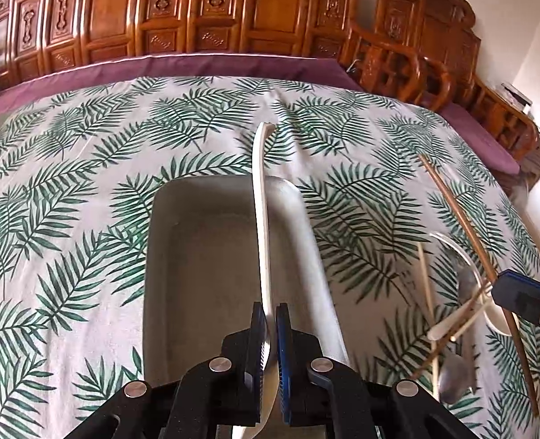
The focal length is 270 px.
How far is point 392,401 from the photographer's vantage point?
5.9 centimetres

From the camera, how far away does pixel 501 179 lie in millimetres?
876

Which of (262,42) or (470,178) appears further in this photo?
(262,42)

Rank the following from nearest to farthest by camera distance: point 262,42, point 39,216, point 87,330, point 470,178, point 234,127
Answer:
point 87,330 → point 39,216 → point 234,127 → point 470,178 → point 262,42

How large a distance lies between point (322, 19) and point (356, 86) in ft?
1.301

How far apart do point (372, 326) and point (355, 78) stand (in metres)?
1.002

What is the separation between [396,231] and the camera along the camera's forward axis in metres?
0.297

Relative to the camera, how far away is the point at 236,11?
871mm

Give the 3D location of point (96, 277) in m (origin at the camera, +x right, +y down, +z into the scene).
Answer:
(-0.155, 0.049, 0.206)

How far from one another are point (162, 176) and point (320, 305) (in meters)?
0.223

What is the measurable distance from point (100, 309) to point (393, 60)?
3.126 ft

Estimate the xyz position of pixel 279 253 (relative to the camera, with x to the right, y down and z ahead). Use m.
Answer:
(0.008, 0.031, 0.248)

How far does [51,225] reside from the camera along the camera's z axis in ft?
0.753

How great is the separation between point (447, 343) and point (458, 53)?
155.2 centimetres

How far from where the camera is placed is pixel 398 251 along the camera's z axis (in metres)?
0.277

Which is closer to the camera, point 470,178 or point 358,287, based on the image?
point 358,287

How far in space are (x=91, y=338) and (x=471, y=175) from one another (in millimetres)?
640

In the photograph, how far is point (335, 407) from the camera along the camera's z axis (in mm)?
58

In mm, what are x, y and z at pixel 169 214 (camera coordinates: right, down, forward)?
(-86, -6, 224)

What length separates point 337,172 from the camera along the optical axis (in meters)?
0.346

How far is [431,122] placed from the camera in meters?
0.550

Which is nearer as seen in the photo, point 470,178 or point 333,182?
point 333,182

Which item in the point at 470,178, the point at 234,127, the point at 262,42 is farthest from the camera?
the point at 262,42
